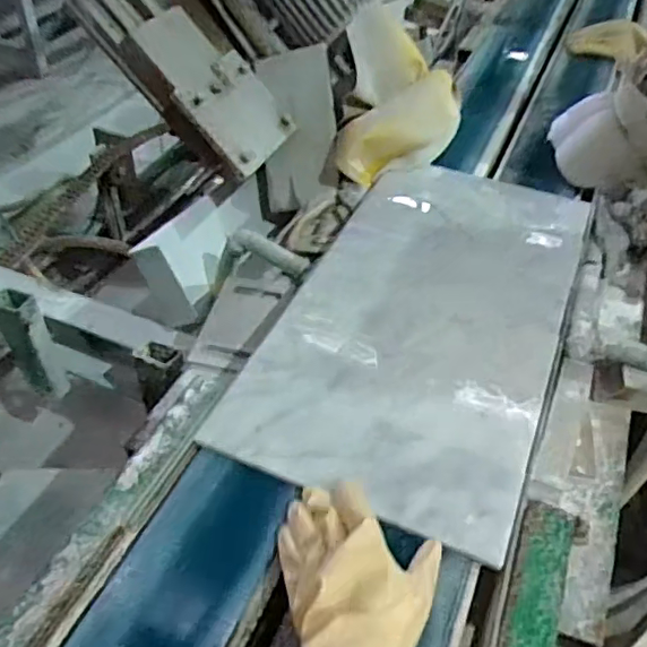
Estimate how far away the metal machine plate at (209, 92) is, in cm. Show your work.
Edges: (147, 20), (262, 164)
True size ≈ 26.8 cm
Apparent size = √((262 - 147)² + (164 - 20)²) = 184 px
Focal length ≈ 630 px
Depth = focal length · true size / apparent size = 630 · 26.8 / 184 = 91.8 cm
